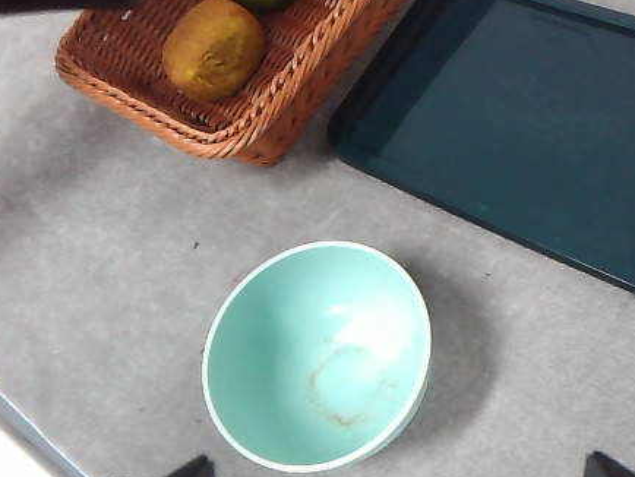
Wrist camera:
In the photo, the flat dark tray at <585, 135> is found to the right of the gripper.
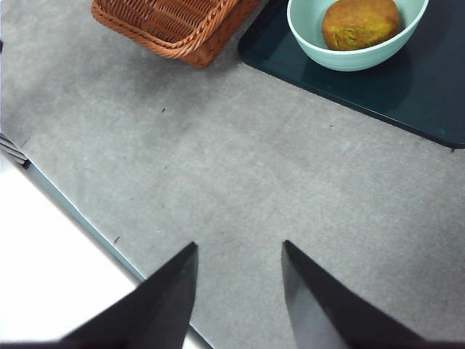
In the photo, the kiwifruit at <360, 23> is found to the right of the gripper.
